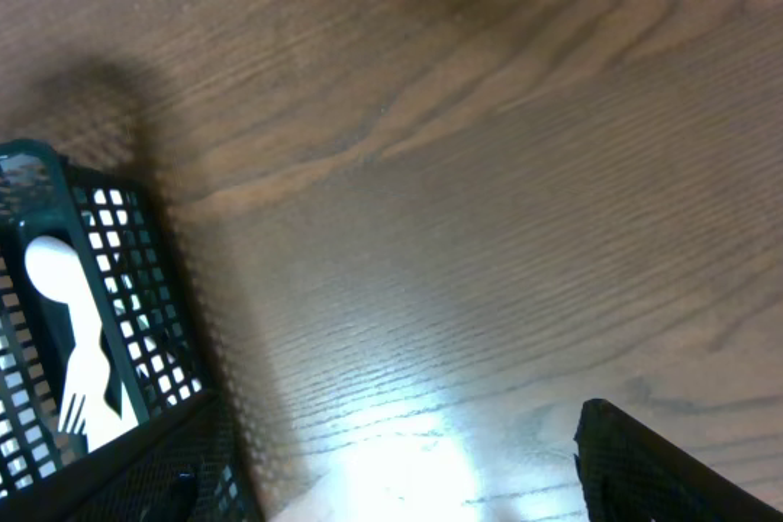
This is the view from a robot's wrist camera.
Operator: In this image, is the black basket near column 19, row 196 less than 65 centimetres from the tips of the fingers?
1) No 2) Yes
Robot: 2) Yes
